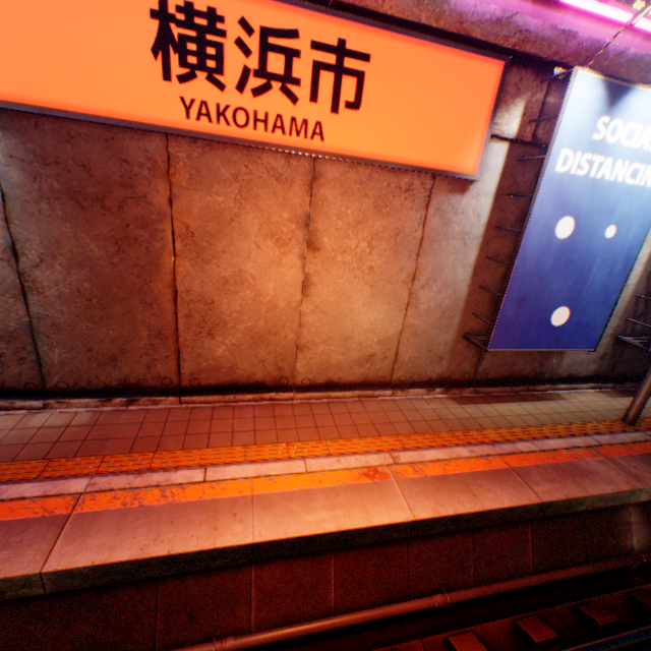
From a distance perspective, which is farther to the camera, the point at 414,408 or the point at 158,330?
the point at 414,408

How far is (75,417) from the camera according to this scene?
16.8 feet

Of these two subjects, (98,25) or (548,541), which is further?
(548,541)

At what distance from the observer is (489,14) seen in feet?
14.6

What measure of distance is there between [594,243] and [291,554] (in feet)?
22.5

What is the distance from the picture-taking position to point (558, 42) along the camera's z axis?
4.78m

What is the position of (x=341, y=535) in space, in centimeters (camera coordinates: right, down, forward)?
(19, 254, 394)

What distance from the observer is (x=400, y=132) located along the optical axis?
482 cm

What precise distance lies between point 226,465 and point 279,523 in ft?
3.81

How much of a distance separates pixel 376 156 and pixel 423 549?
5.60 metres

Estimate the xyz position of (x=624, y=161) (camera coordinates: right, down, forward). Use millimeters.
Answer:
(4801, -2642, 5234)

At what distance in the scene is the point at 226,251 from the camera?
5.07m

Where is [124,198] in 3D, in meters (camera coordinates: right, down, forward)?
(-2.78, -1.75, 4.50)

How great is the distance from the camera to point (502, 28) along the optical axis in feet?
14.9

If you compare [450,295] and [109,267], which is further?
[450,295]

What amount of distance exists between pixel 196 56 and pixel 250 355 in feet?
13.9

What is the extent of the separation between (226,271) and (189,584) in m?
4.07

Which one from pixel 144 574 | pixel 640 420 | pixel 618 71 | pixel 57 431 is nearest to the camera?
pixel 144 574

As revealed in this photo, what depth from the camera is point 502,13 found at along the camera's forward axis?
4.48 metres

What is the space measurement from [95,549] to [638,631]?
21.1ft

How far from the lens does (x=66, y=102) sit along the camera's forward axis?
3.87 m

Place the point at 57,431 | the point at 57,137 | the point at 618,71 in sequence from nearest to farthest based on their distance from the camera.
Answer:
1. the point at 57,137
2. the point at 57,431
3. the point at 618,71

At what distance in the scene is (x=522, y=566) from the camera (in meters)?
4.73
